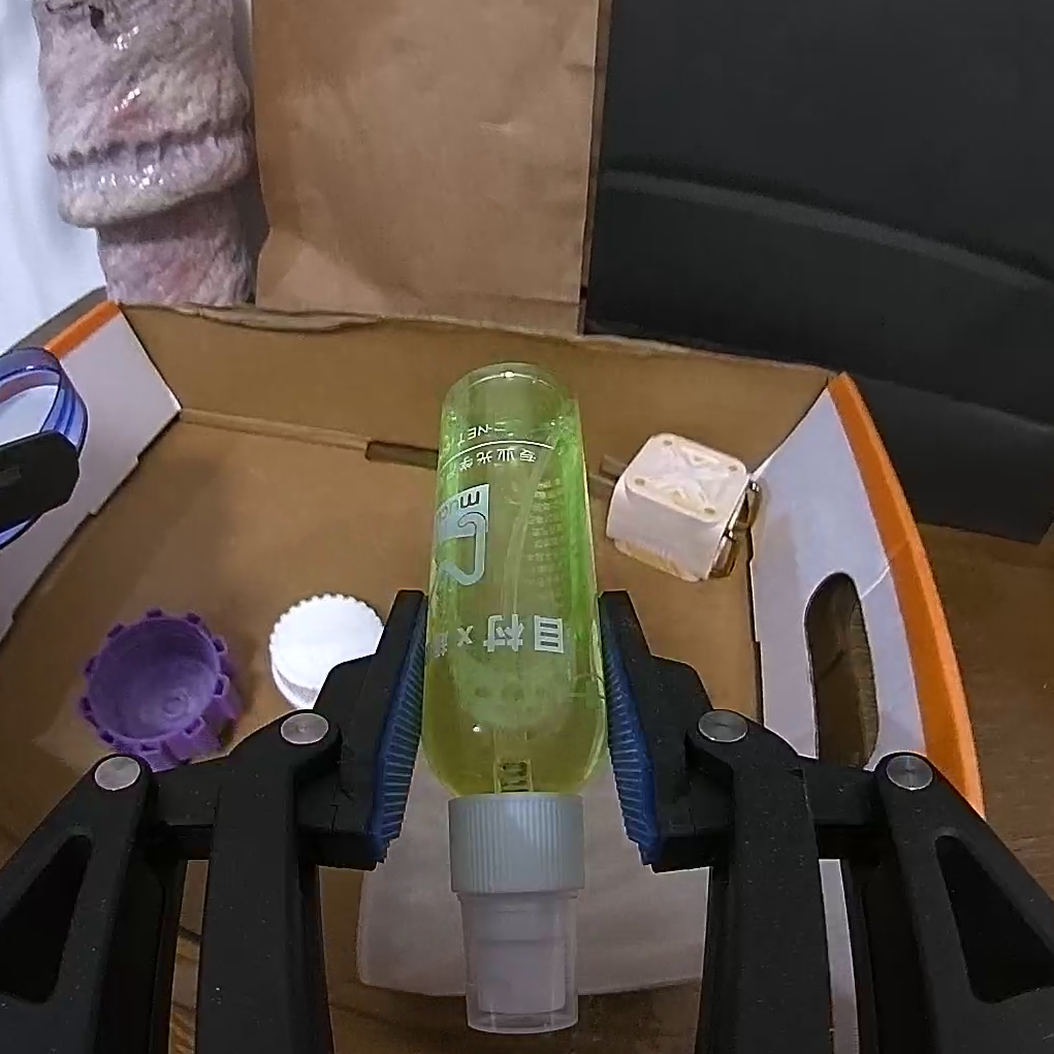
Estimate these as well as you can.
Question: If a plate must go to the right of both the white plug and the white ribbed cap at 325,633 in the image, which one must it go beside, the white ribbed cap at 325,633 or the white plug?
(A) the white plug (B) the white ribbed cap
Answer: A

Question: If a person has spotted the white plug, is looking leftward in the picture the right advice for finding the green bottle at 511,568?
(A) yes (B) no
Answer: A

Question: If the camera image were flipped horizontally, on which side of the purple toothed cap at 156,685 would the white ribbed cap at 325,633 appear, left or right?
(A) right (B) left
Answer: B

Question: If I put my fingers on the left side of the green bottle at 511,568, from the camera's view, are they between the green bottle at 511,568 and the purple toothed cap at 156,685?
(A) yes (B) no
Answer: A

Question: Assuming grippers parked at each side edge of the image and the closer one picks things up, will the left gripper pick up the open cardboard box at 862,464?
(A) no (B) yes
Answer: A

